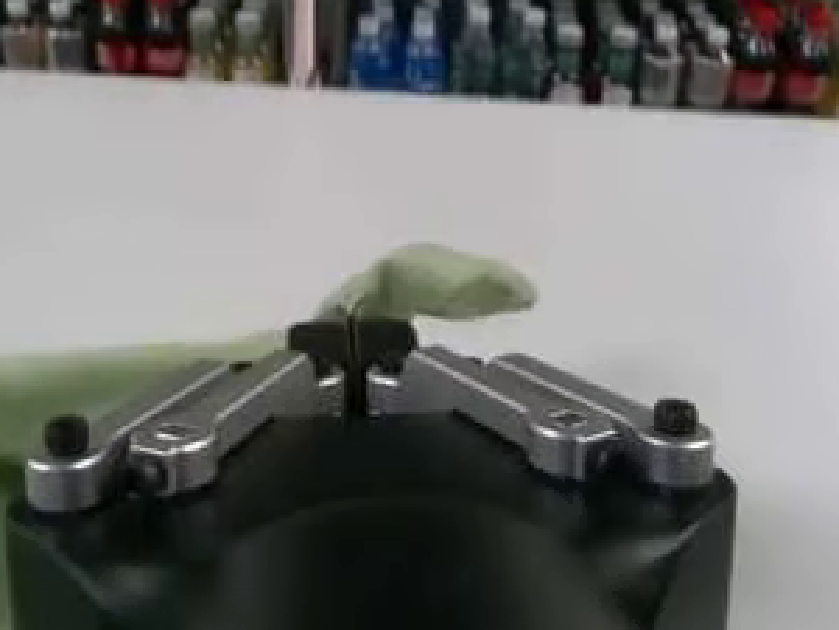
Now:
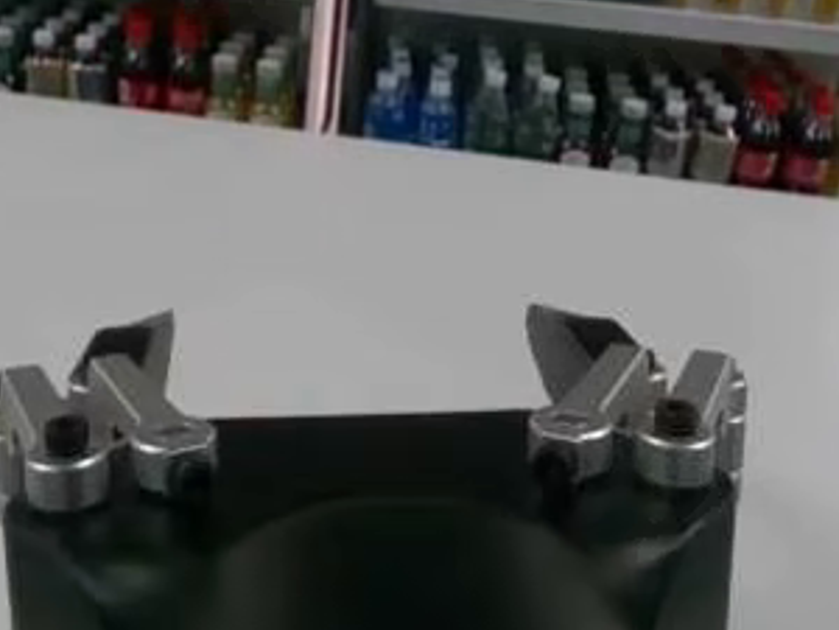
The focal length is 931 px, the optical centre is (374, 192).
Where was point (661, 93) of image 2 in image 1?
[651, 19]
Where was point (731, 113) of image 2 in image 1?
[723, 35]
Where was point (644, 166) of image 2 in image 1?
[637, 95]
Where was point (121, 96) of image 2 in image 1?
[100, 60]
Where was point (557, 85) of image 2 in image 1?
[544, 18]
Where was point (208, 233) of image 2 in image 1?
[145, 201]
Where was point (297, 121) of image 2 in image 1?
[280, 74]
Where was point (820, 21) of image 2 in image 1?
out of view
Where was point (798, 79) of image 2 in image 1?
out of view
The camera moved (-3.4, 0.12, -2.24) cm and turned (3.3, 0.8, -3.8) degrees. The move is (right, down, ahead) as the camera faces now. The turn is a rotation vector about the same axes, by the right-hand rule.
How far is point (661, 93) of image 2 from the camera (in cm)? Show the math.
Same point in image 1: (651, 19)
Lens distortion: small
Without the rotation = (651, 19) rotated by (-3.3, -0.8, 3.8) degrees = (644, 92)
Parallax in x = 644 − 661 = -17 px
Pixels from centre = 644 − 374 = 270 px
Depth = (focal length × move right − pixels from centre × move ahead) / parallax = (931 × (-3.4) − 270 × (-2.24)) / (-17) = (-3165.4 − (-604.8)) / (-17) = -2560.6 / (-17) = 150.6 cm
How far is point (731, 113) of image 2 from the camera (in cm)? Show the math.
Same point in image 1: (723, 35)
Lens distortion: small
Without the rotation = (723, 35) rotated by (-3.3, -0.8, 3.8) degrees = (714, 113)
Parallax in x = 714 − 731 = -17 px
Pixels from centre = 714 − 374 = 340 px
Depth = (focal length × move right − pixels from centre × move ahead) / parallax = (931 × (-3.4) − 340 × (-2.24)) / (-17) = (-3165.4 − (-761.6)) / (-17) = -2403.8 / (-17) = 141.4 cm
